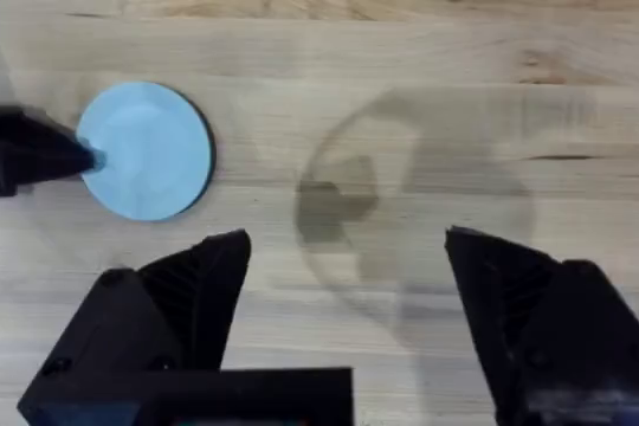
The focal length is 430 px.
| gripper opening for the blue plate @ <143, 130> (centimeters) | 10 |
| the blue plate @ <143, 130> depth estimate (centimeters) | 36 |
